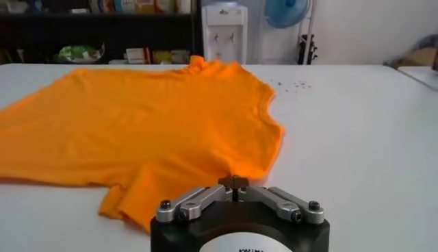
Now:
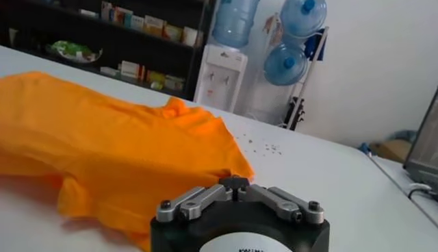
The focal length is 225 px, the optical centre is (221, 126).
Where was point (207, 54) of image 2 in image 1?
[205, 17]
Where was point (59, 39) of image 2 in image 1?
[63, 46]
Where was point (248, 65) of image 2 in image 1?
[249, 15]
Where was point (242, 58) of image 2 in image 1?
[242, 10]
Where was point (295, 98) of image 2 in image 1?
[305, 36]
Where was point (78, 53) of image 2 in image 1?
[84, 54]
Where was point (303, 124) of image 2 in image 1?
[318, 61]
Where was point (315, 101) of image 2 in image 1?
[324, 34]
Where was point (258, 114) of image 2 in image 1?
[270, 64]
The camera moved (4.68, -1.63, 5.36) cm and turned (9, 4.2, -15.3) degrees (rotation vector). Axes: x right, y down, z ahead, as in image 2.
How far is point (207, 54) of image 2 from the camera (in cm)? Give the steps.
Same point in image 1: (205, 17)
Lens distortion: small
Corrected for the turn = (205, 17) rotated by (-9, -4.2, 15.3) degrees = (213, 55)
Shift in x = 213 - 207 = 6 px, too small to triangulate
Estimated depth ≈ 147.1 cm
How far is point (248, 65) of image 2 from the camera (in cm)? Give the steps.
Same point in image 1: (249, 15)
Lens distortion: small
Corrected for the turn = (249, 15) rotated by (-9, -4.2, 15.3) degrees = (253, 65)
Shift in x = 253 - 248 = 5 px, too small to triangulate
Estimated depth ≈ 182.1 cm
